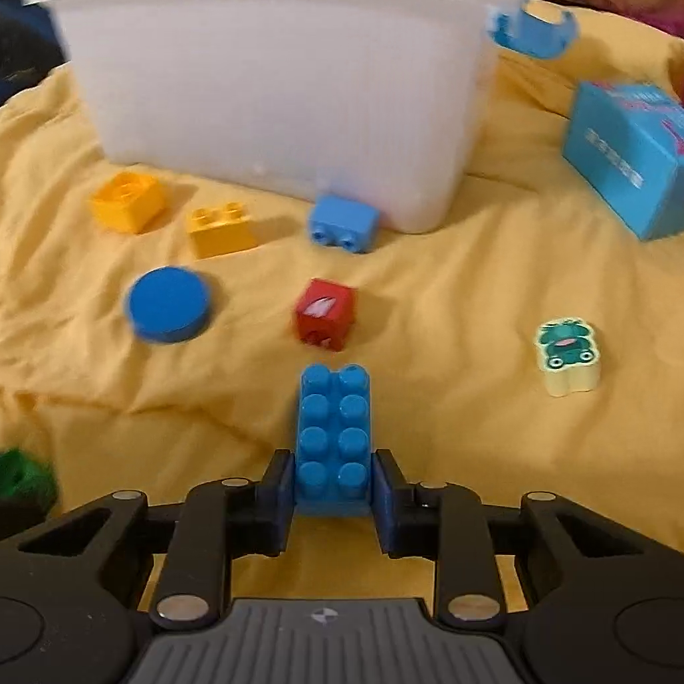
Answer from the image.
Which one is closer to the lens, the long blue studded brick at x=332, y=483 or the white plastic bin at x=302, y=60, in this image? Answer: the long blue studded brick
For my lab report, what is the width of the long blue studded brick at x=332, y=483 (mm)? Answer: 21mm
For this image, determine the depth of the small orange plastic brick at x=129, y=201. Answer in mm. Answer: 244mm
